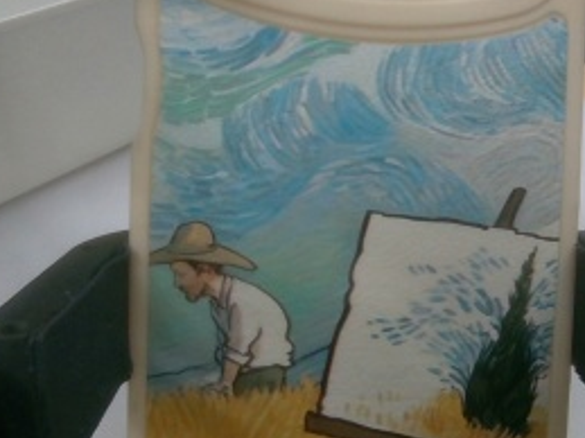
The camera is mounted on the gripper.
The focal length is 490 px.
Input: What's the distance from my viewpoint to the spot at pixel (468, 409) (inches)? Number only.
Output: 3.0
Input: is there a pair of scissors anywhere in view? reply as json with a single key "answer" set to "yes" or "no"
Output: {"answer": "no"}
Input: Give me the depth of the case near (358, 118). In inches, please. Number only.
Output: 3.0
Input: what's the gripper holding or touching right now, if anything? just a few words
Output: a case with a painted picture on it
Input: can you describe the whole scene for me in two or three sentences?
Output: a cream-edged case with a painting-style picture sits between two dark gripper fingers. the picture shows a man in a wide-brimmed hat bending over in a golden field, next to an easel with a dark green tree painted on its canvas, under a swirly blue sky. the background behind it is plain and whitish.
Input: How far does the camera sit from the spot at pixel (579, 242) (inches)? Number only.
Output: 3.2
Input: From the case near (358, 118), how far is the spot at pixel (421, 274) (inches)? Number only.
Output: 1.0
